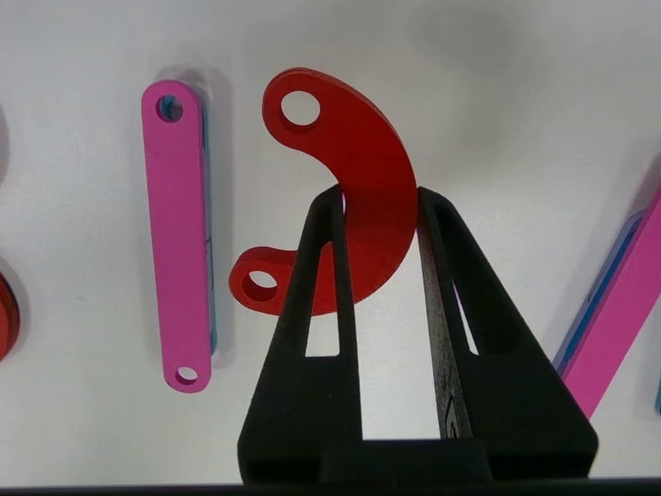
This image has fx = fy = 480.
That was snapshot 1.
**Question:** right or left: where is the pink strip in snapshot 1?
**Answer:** Left.

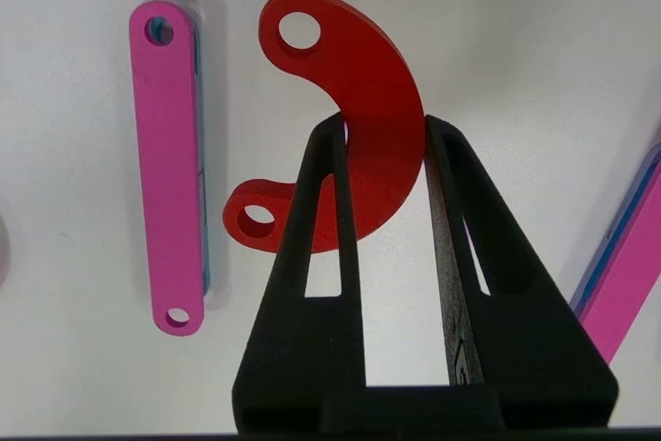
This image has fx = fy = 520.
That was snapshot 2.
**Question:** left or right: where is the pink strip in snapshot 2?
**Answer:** Left.

